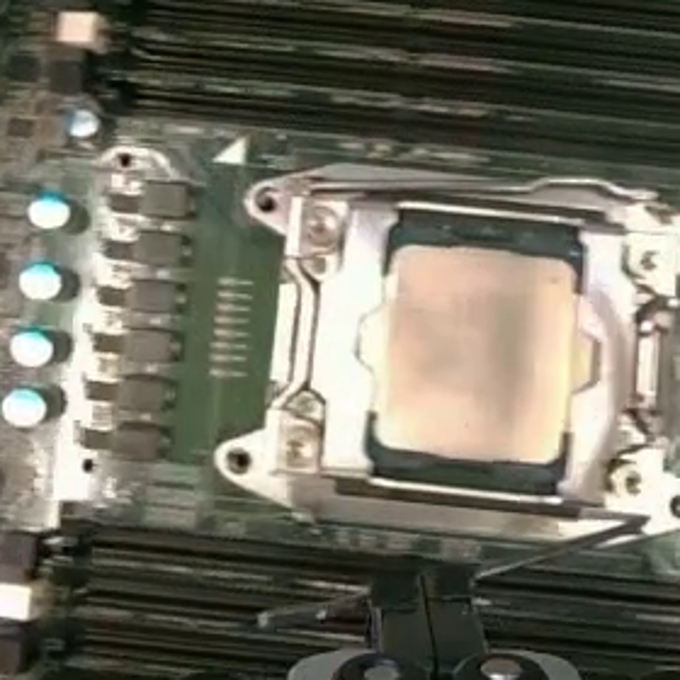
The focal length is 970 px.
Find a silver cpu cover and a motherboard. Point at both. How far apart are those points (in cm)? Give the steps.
Silver cpu cover: pixel (469, 346), depth ≈ 20.0 cm
Motherboard: pixel (292, 256), depth ≈ 20.4 cm
Offset in the image plane ≈ 4.1 cm
Depth offset = 20.4 − 20.0 = 0.4 cm
Straight-line distance = √(offset in the image plane² + depth offset²) = √(4.1² + 0.4²) = 4.1 cm
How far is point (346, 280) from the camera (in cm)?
20.2
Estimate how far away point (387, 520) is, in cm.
20.3
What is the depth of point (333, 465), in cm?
19.9
